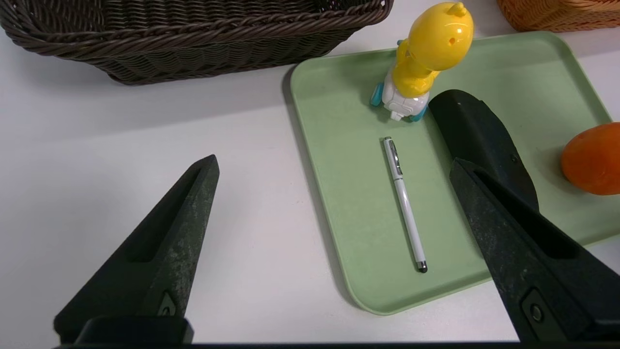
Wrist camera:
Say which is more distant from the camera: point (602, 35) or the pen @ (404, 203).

Point (602, 35)

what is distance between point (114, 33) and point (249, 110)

0.135 m

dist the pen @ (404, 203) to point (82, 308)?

0.284 m

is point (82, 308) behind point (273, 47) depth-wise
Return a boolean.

False

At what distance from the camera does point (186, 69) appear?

0.301 m

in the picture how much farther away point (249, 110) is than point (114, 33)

0.108 m

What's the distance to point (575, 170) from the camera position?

0.328 m

